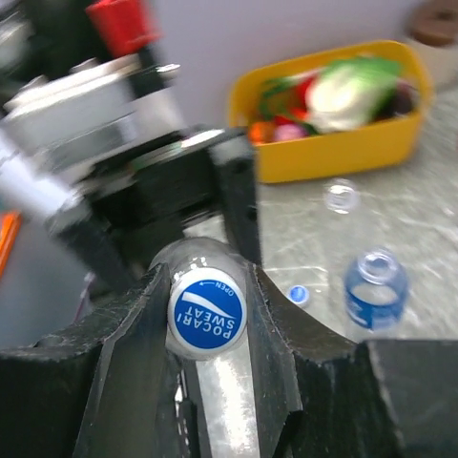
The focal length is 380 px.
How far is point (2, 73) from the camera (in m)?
0.238
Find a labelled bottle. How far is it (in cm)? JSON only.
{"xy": [206, 309], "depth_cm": 13.3}
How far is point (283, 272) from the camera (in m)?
0.590
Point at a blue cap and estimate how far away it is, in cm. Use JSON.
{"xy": [300, 290], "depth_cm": 55.2}
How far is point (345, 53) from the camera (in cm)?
66.9
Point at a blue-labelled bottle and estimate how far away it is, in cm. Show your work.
Location: (376, 277)
Endpoints: (346, 295), (408, 292)
Span in pixels = sqrt((408 - 346)^2 + (295 - 292)^2) = 62 px
Actual span ≈ 6.0 cm
Distance from the camera = focal length * actual span / span in pixels = 380 * 6.0 / 62 = 36.8 cm
